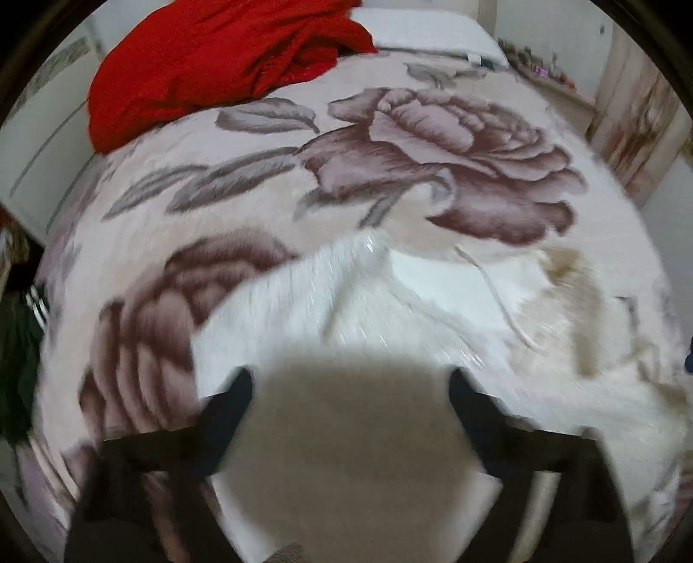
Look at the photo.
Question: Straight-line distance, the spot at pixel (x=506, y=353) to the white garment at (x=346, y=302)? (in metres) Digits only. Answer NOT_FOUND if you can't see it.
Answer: 0.140

